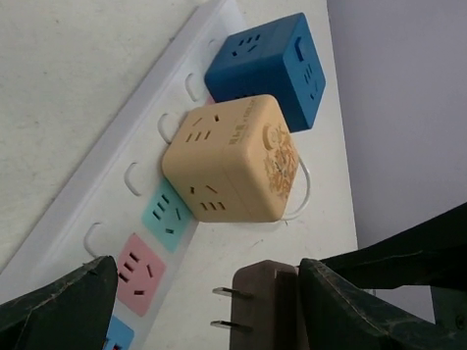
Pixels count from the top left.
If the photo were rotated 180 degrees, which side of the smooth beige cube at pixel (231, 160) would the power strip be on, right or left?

right

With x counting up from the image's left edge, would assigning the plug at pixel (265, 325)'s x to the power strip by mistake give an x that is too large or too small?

too large

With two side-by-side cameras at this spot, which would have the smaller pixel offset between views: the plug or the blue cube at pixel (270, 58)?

the blue cube

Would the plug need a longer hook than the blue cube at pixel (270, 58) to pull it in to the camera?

no

